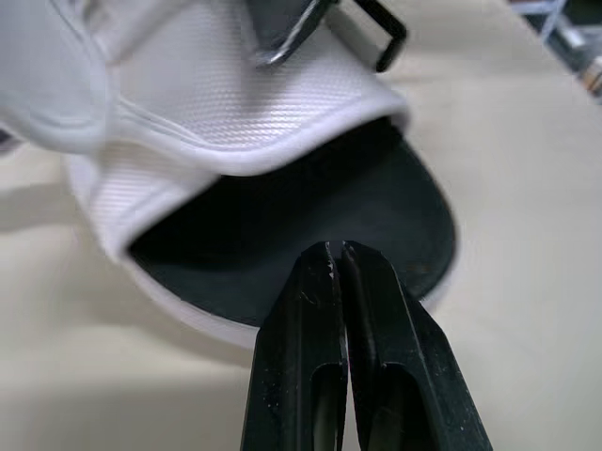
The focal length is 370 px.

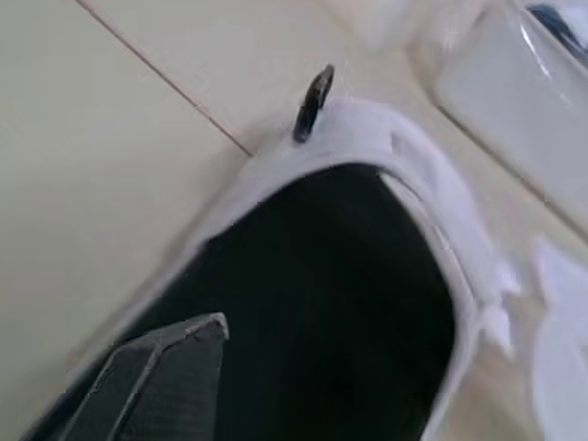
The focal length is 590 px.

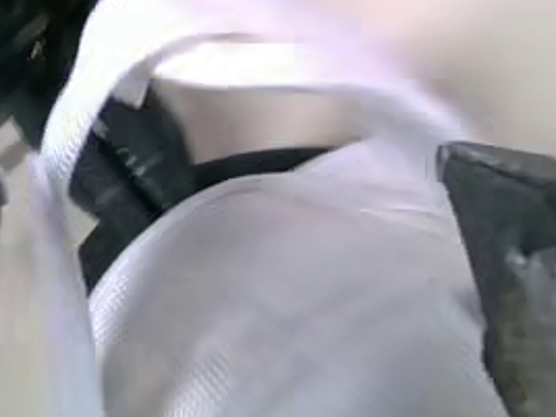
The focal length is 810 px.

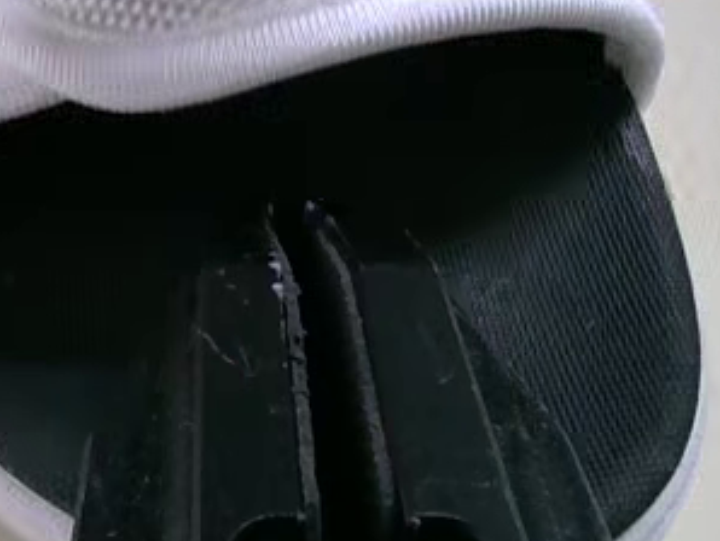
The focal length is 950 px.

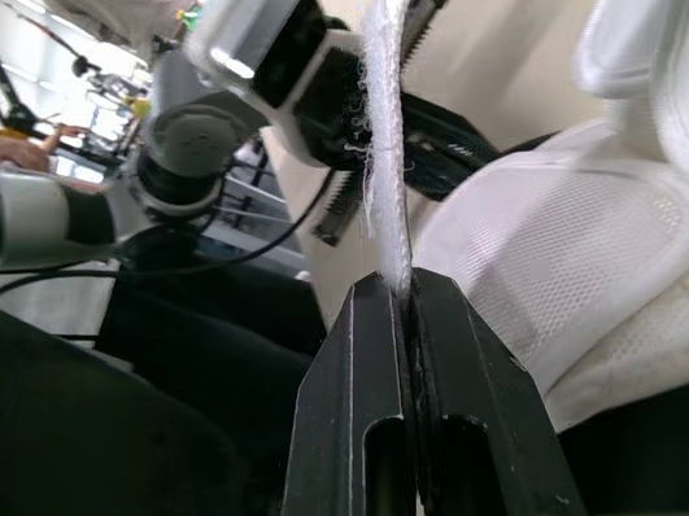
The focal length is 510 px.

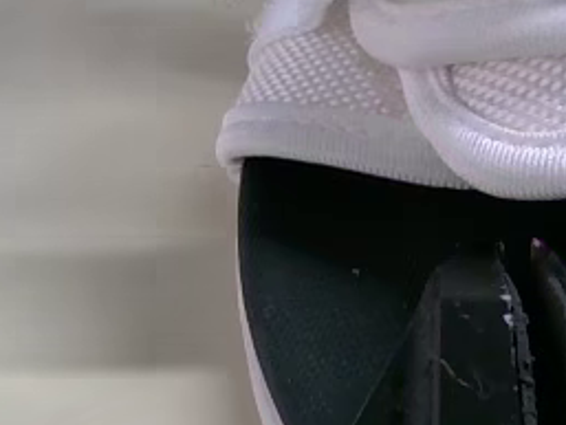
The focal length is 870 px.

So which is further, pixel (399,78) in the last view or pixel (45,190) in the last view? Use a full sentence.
Measured from the camera, the farther of pixel (399,78) in the last view and pixel (45,190) in the last view is pixel (45,190) in the last view.
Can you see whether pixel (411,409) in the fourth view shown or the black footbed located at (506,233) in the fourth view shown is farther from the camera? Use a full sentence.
Depth comparison of pixel (411,409) in the fourth view shown and the black footbed located at (506,233) in the fourth view shown: the farther is the black footbed located at (506,233) in the fourth view shown.
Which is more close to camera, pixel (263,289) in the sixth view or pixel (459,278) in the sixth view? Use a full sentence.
Between pixel (263,289) in the sixth view and pixel (459,278) in the sixth view, the one that comes first in depth is pixel (459,278) in the sixth view.
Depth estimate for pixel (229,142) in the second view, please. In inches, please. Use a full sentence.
Pixel (229,142) in the second view is at a depth of 9.5 inches.
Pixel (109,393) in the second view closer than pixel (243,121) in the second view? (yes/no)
Yes.
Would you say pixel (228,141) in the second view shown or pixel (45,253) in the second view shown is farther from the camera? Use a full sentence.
Of pixel (228,141) in the second view shown and pixel (45,253) in the second view shown, the more distant from the viewpoint is pixel (228,141) in the second view shown.
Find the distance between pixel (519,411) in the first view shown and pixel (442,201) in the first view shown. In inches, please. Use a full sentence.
From pixel (519,411) in the first view shown to pixel (442,201) in the first view shown it is 2.5 inches.
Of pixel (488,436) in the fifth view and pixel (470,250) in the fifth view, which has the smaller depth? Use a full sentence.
Of pixel (488,436) in the fifth view and pixel (470,250) in the fifth view, the shallower in depth is pixel (488,436) in the fifth view.
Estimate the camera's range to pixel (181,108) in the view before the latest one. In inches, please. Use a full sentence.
Measured from the camera, pixel (181,108) in the view before the latest one is 10.9 inches away.
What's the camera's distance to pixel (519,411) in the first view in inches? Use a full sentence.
Along the camera's viewing axis, pixel (519,411) in the first view is 3.7 inches out.
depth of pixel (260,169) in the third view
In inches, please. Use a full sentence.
The range from the camera to pixel (260,169) in the third view is 8.4 inches.
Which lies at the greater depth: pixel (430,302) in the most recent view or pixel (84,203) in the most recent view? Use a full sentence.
When pixel (430,302) in the most recent view and pixel (84,203) in the most recent view are compared by camera distance, the farther is pixel (84,203) in the most recent view.
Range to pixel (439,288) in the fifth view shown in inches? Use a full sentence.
The camera's distance to pixel (439,288) in the fifth view shown comes out to 3.2 inches.
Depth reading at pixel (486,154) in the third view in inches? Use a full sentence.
From the lens, pixel (486,154) in the third view is about 3.7 inches away.
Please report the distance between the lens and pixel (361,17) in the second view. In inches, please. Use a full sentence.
The camera sees pixel (361,17) in the second view at a depth of 16.9 inches.
